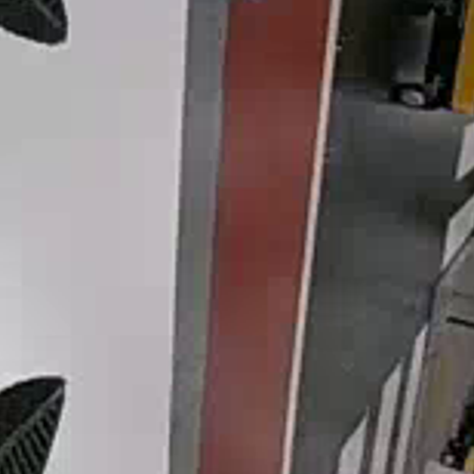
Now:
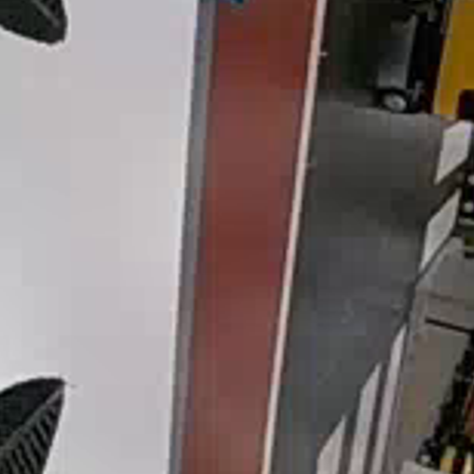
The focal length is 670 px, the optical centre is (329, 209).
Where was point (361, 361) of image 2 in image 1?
[382, 360]
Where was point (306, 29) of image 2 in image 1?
[321, 24]
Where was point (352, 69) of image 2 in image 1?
[368, 64]
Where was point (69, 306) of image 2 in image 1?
[50, 275]
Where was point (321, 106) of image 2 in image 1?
[338, 102]
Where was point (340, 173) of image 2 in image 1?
[358, 170]
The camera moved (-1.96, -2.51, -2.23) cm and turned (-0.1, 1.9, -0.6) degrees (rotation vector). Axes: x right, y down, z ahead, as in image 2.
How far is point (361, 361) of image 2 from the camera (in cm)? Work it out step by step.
Match in image 1: (382, 360)
Lens distortion: small
Corrected for the turn = (382, 360) rotated by (0.1, -1.9, 0.6) degrees = (358, 359)
Disparity in x = 358 − 361 = -3 px, too small to triangulate
Estimated depth ≈ 521.5 cm
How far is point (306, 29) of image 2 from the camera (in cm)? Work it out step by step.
Match in image 1: (321, 24)
Lens distortion: small
Corrected for the turn = (321, 24) rotated by (0.1, -1.9, 0.6) degrees = (301, 22)
Disparity in y = 22 − 29 = -7 px, too small to triangulate
Estimated depth ≈ 295.5 cm
